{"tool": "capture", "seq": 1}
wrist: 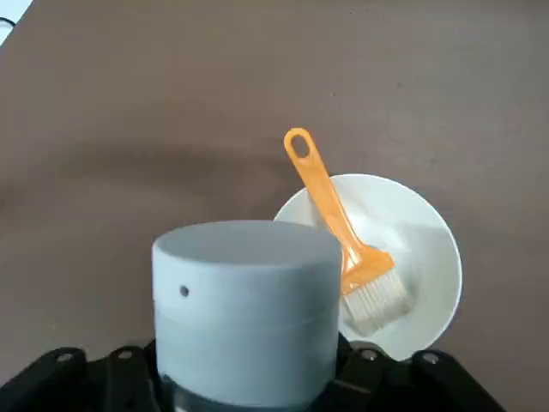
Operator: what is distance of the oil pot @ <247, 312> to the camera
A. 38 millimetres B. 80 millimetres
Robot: B. 80 millimetres
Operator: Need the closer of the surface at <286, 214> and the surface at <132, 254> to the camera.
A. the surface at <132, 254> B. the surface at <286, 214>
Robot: B. the surface at <286, 214>
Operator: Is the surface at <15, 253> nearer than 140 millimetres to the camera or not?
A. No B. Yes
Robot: A. No
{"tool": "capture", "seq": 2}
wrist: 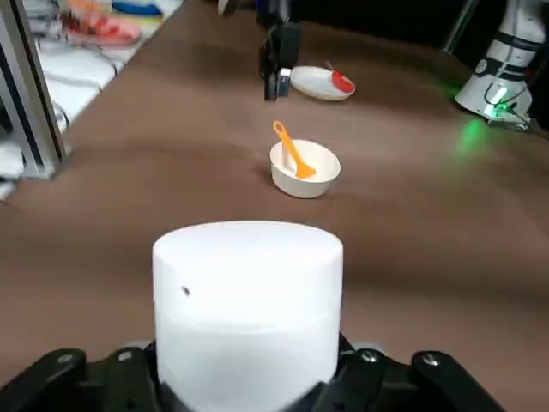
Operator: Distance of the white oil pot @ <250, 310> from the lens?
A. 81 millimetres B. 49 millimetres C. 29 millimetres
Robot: A. 81 millimetres
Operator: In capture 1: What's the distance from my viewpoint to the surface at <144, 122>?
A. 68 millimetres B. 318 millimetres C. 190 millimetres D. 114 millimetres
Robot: B. 318 millimetres
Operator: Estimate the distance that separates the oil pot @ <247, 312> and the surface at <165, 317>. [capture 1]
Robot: 25 millimetres
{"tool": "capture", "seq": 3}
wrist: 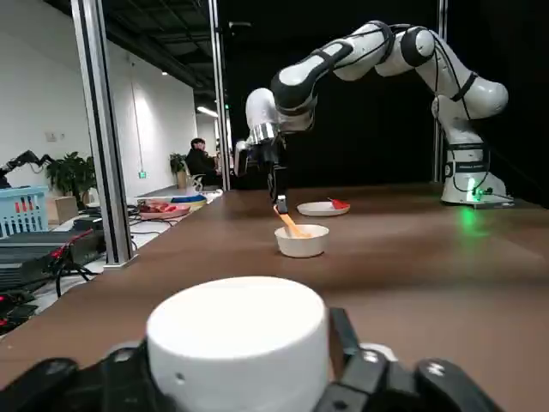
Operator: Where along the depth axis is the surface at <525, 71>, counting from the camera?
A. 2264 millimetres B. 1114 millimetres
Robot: B. 1114 millimetres
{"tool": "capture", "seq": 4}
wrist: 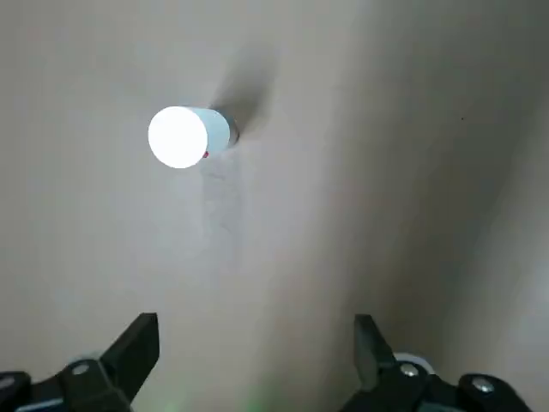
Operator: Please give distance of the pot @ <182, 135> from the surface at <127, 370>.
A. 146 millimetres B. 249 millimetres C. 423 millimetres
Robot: B. 249 millimetres
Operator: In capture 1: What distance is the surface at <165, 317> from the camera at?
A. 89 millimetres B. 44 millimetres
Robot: A. 89 millimetres
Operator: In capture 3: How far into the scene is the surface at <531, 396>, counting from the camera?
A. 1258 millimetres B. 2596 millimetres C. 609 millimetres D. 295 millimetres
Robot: D. 295 millimetres
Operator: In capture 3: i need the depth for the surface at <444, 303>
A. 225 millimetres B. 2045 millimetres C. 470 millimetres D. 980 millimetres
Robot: C. 470 millimetres
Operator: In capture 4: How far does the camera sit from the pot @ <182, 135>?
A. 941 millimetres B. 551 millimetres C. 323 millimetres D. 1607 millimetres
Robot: C. 323 millimetres
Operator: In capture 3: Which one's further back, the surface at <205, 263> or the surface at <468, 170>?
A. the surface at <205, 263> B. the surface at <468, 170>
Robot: B. the surface at <468, 170>
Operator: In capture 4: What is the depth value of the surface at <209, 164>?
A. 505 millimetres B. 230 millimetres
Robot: A. 505 millimetres
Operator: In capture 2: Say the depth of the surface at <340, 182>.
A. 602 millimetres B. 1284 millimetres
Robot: A. 602 millimetres
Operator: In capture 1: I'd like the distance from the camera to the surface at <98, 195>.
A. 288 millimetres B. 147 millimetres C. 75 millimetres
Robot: A. 288 millimetres
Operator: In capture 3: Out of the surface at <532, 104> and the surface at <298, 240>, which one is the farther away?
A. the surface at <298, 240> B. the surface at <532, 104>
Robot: B. the surface at <532, 104>
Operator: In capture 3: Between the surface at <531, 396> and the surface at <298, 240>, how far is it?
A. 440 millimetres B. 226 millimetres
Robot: A. 440 millimetres
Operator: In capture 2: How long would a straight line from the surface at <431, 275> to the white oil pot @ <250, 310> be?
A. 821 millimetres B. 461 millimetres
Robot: B. 461 millimetres
